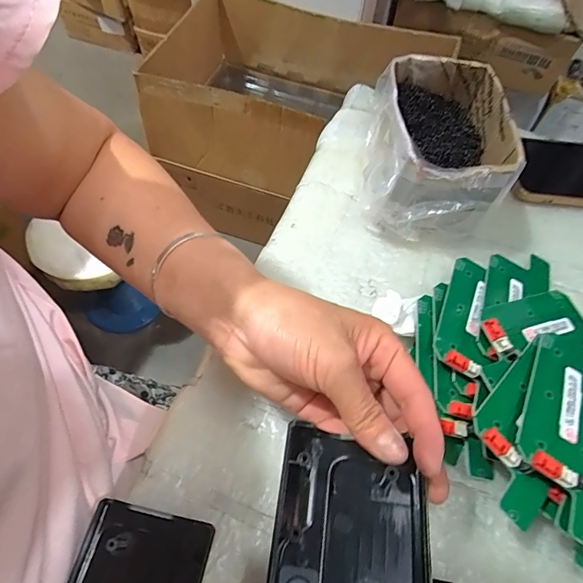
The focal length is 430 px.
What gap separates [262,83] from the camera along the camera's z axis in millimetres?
1433

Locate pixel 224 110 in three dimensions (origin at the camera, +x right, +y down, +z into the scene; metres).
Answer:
(-0.158, -0.423, 1.006)

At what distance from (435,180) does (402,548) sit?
233 millimetres

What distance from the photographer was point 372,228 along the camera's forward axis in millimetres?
363

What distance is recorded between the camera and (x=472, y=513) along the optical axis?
0.853ft

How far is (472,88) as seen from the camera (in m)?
0.373

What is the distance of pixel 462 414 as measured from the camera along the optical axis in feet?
0.888

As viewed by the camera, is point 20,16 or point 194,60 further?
point 194,60

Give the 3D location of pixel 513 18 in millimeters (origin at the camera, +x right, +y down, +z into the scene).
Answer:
(612, -755, 1199)

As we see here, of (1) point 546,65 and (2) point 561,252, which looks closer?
(2) point 561,252

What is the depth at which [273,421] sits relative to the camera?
0.919ft

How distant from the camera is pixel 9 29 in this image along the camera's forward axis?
129 millimetres

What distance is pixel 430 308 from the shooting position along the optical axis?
1.011 ft

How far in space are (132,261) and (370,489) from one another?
0.191 meters

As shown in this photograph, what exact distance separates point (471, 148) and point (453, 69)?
68 mm

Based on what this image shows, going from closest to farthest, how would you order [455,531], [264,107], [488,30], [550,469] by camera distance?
[550,469]
[455,531]
[264,107]
[488,30]

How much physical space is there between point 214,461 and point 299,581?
0.316ft

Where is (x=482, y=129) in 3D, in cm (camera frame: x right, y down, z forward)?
(16.1, -13.7, 36.6)

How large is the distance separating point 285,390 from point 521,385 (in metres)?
0.146

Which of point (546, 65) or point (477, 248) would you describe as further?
point (546, 65)

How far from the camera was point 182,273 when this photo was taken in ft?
0.801

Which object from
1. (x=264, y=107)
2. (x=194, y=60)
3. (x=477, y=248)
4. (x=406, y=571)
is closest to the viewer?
(x=406, y=571)

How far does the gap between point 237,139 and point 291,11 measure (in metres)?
0.469
